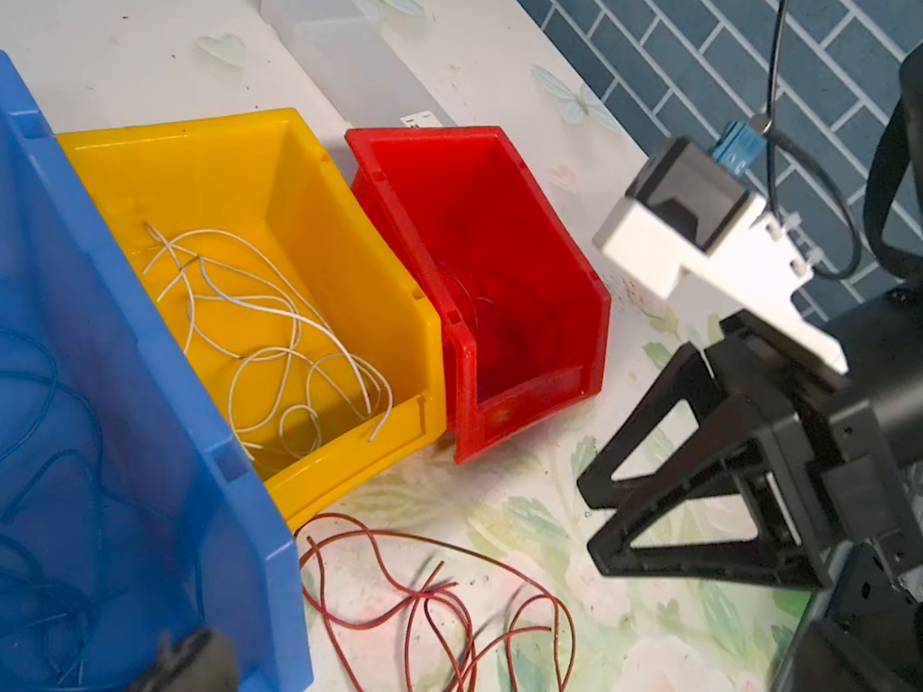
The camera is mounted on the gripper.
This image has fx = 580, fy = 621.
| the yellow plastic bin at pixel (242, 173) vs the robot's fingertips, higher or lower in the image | higher |
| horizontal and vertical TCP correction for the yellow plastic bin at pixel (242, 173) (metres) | 0.143 to the left, then 0.005 up |
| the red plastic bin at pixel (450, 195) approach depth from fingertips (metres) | 0.334 |
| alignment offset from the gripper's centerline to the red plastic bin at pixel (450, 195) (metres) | 0.042 to the left, then 0.034 down |
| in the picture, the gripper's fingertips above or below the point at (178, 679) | above |
